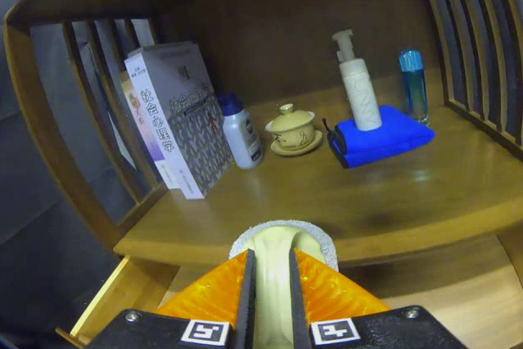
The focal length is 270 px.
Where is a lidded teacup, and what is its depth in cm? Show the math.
Pixel: (294, 129)
Edges: (271, 140), (313, 120)
Apparent size = sqrt((313 - 271)^2 + (140 - 120)^2) = 47 px
Real size: about 7.4 cm
Distance from the camera = focal length * real size / apparent size = 270 * 7.4 / 47 = 42.5 cm
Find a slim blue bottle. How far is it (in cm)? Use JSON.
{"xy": [415, 83], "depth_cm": 35.8}
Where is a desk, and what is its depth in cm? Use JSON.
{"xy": [394, 202], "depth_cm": 25.2}
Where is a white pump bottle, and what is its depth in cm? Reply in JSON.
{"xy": [358, 83], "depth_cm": 39.1}
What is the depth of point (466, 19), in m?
0.249
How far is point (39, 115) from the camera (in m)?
0.229
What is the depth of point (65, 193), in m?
0.252
